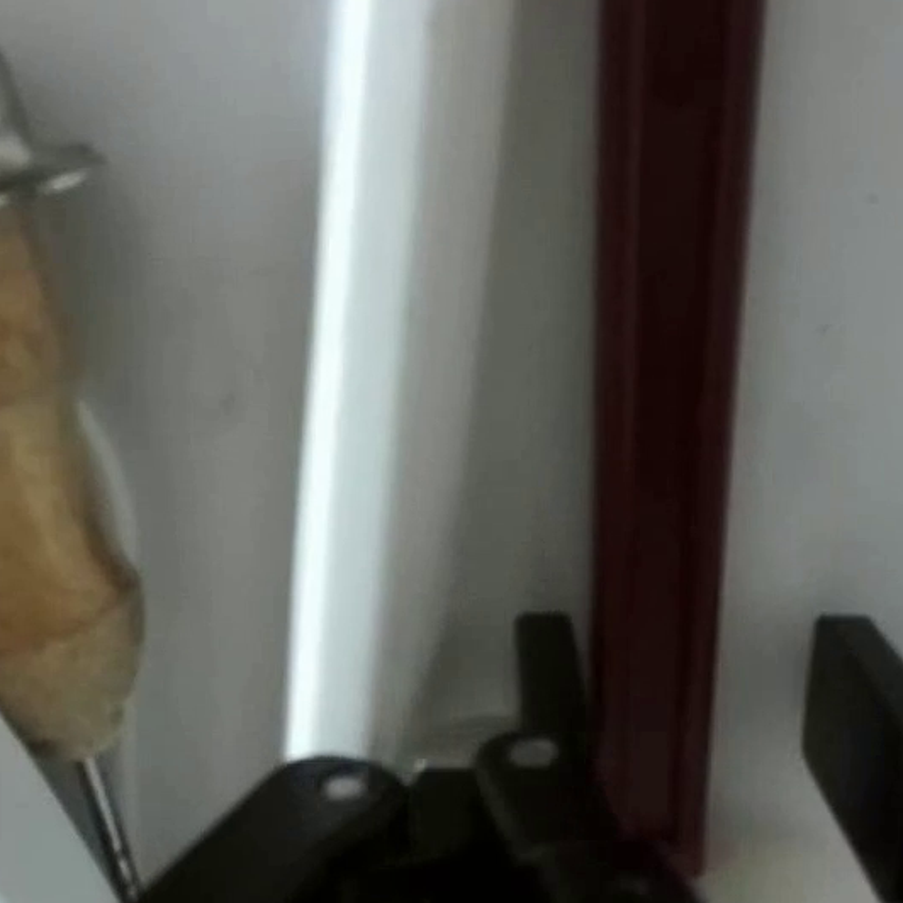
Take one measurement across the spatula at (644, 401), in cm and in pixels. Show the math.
Real span ≈ 1.7 cm
Endpoints: (595, 398), (733, 408)
Span in pixels = √((733 - 595)² + (408 - 398)²) = 138 px
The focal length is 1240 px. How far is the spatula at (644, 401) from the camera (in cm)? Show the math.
Depth = focal length · real span / span in pixels = 1240 · 1.7 / 138 = 15.3 cm
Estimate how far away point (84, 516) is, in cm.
14.7
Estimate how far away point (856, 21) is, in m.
0.145
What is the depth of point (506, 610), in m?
0.171
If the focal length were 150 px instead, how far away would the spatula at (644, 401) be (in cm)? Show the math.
Depth = focal length · real span / span in pixels = 150 · 1.7 / 138 = 1.8 cm
